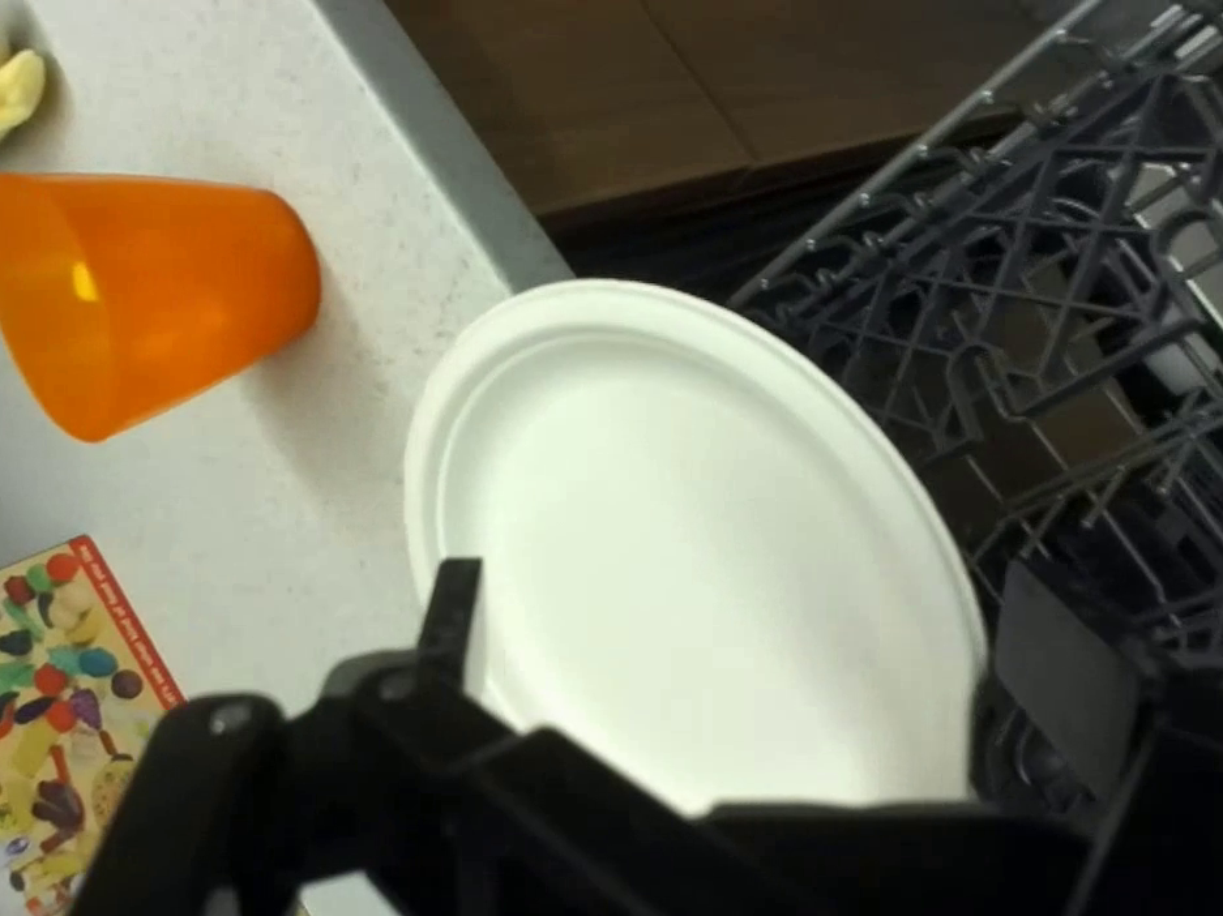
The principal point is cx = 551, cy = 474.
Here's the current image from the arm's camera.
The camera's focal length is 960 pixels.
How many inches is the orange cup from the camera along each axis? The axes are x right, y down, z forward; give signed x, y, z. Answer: -4.3, -1.9, 10.4
